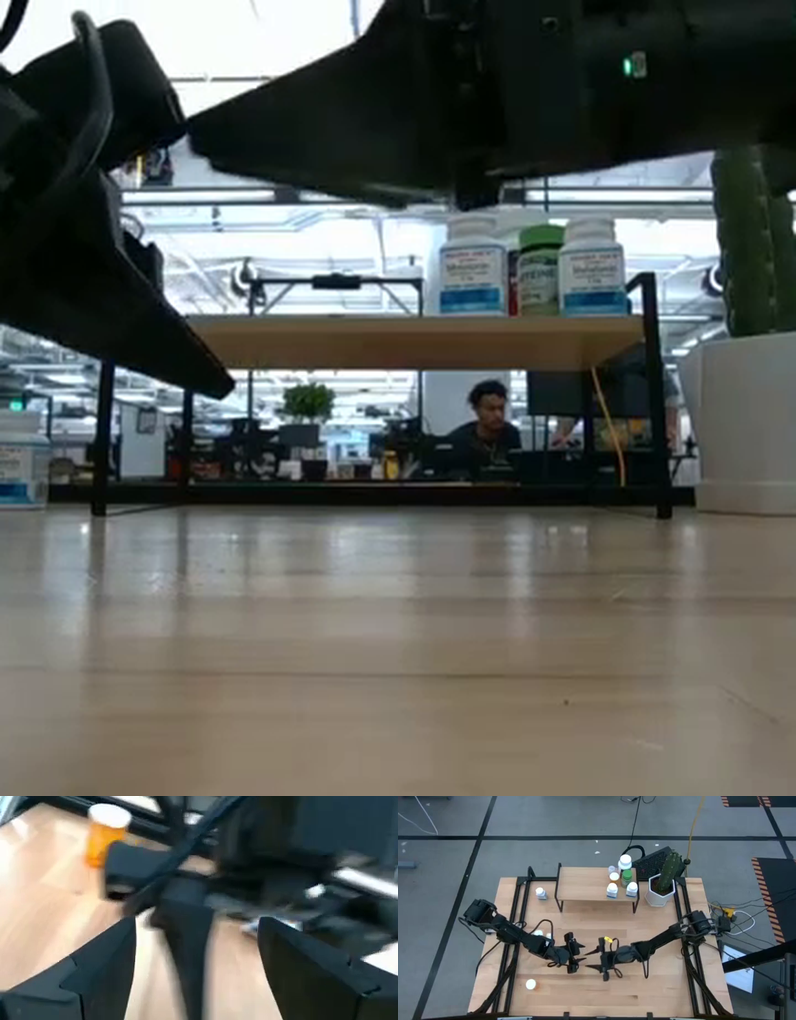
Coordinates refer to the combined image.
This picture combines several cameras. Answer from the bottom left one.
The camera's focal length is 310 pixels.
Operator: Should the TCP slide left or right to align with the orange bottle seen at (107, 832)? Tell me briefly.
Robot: The orange bottle seen at (107, 832) is positioned to the gripper's left.
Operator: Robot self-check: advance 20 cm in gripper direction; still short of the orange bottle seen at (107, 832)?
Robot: Yes
